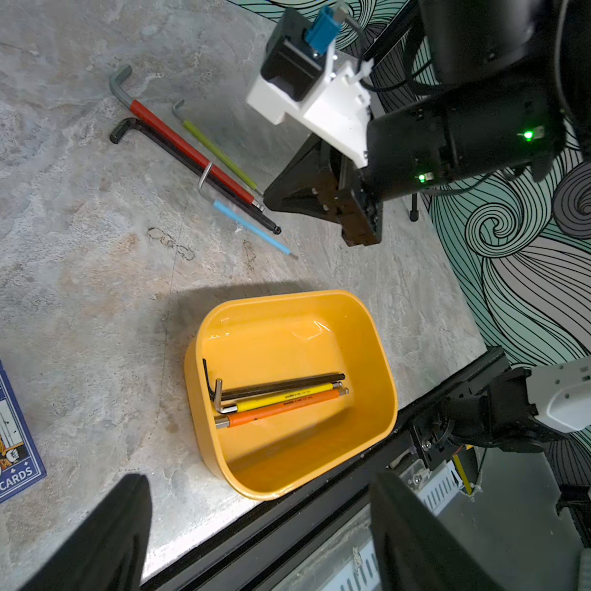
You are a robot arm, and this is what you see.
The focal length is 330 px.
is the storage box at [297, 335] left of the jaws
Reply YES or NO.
NO.
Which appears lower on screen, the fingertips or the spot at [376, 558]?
The spot at [376, 558].
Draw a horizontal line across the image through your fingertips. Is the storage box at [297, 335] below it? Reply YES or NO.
NO.
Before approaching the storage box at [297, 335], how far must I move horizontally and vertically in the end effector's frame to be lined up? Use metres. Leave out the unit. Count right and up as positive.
(0.047, -0.138)
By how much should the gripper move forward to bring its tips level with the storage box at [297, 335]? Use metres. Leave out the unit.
0.294
